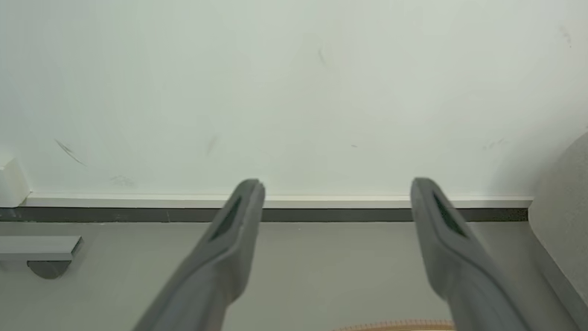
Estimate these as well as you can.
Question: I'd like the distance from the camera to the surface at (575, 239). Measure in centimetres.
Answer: It's 54.2 cm away.

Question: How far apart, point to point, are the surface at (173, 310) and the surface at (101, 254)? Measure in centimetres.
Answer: Just about 77.9 cm.

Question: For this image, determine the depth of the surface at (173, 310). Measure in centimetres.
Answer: About 7.0 cm.

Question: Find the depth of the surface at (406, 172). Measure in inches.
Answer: I'd estimate 30.1 in.

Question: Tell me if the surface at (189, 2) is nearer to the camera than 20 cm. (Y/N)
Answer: N.

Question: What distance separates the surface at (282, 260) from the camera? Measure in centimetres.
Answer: 73.3 cm, roughly.

